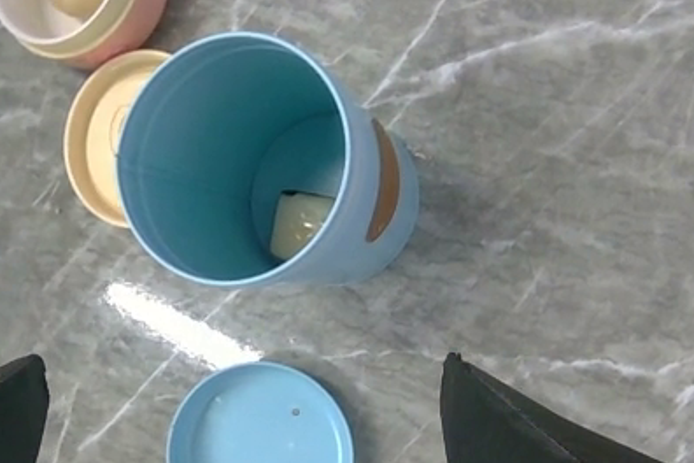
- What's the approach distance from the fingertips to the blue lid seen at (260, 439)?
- About 12.2 cm along the axis.
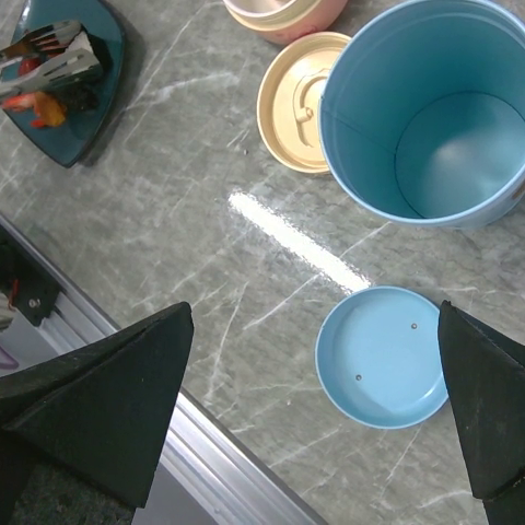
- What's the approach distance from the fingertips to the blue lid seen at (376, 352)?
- About 9.1 cm along the axis.
